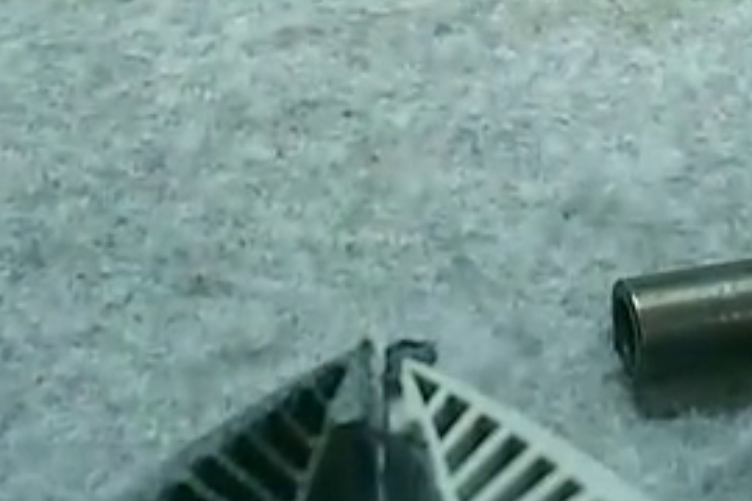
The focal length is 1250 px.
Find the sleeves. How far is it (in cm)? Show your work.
Pixel: (719, 313)
Edge pixels: (713, 265), (728, 356)
Span in the image = √((728 - 713)² + (356 - 265)²) = 92 px
True span ≈ 1.6 cm
Depth = focal length × true span / span in the image = 1250 × 1.6 / 92 = 21.7 cm
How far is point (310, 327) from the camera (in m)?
0.224
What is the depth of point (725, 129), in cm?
25.4
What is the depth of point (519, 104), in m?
0.255
